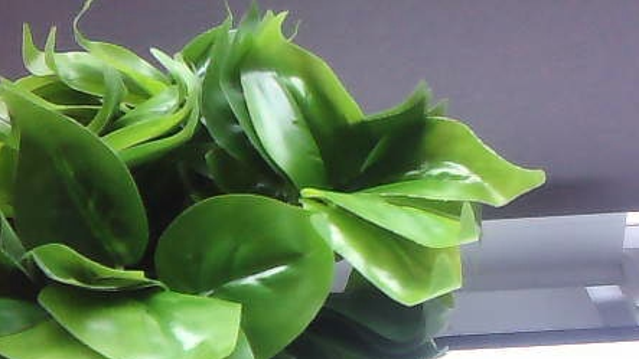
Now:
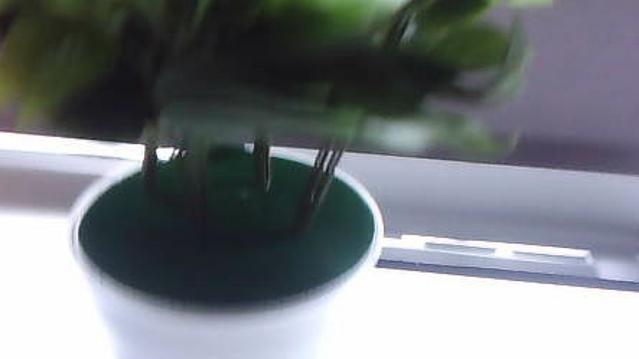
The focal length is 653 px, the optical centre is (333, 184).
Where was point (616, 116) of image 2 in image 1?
[578, 151]
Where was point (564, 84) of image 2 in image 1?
[521, 130]
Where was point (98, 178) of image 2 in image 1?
hidden
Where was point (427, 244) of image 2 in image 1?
hidden
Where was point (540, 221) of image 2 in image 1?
[516, 266]
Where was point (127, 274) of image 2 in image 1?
out of view
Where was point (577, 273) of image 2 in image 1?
[558, 324]
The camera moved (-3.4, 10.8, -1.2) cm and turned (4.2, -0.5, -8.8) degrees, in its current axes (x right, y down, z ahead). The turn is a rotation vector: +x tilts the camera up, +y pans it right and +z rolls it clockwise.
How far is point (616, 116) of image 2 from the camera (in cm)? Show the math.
Same point in image 1: (578, 151)
Lens distortion: small
Corrected for the turn = (578, 151) rotated by (-4.2, 0.5, 8.8) degrees = (583, 237)
Disparity in y = 237 - 116 = 121 px
Pixels from centre = 237 - 184 = 53 px
Depth = (focal length · move down - pixels from centre · move ahead) / disparity = (653 · 10.8 - 53 · (-1.2)) / 121 = (7052.4 - (-63.6)) / 121 = 7116 / 121 = 58.8 cm
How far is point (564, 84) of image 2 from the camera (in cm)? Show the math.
Same point in image 1: (521, 130)
Lens distortion: small
Corrected for the turn = (521, 130) rotated by (-4.2, 0.5, 8.8) degrees = (529, 208)
Disparity in y = 208 - 84 = 124 px
Pixels from centre = 208 - 184 = 24 px
Depth = (focal length · move down - pixels from centre · move ahead) / disparity = (653 · 10.8 - 24 · (-1.2)) / 124 = (7052.4 - (-28.8)) / 124 = 7081.2 / 124 = 57.1 cm
